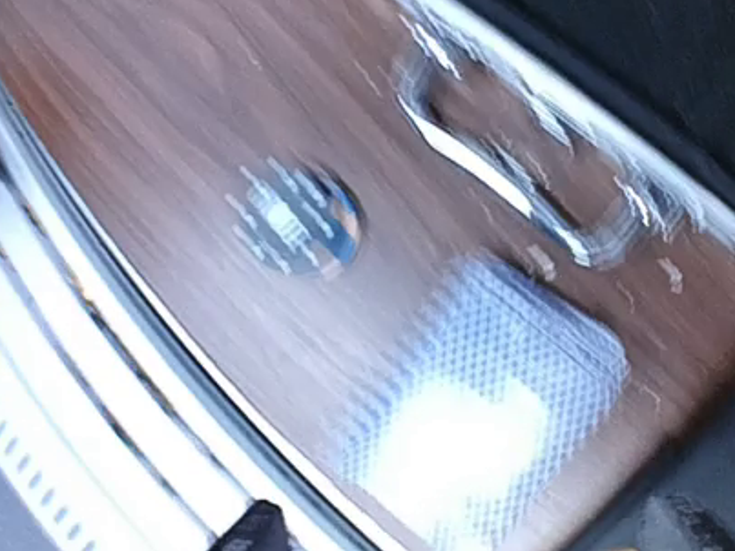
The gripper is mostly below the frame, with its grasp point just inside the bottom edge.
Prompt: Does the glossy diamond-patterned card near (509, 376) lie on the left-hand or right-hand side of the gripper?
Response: right

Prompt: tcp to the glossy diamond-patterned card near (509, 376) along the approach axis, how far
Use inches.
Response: 3.8

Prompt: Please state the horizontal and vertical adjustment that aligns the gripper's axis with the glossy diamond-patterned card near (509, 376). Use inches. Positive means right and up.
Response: [0.6, -1.8]

